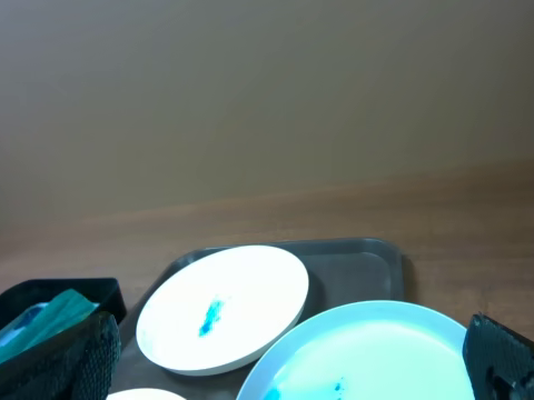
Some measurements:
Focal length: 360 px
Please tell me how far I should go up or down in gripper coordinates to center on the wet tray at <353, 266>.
17 centimetres down.

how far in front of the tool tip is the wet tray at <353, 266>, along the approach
27 centimetres.

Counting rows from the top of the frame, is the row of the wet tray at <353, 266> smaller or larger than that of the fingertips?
Smaller.

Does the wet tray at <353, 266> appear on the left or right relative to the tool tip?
Right.

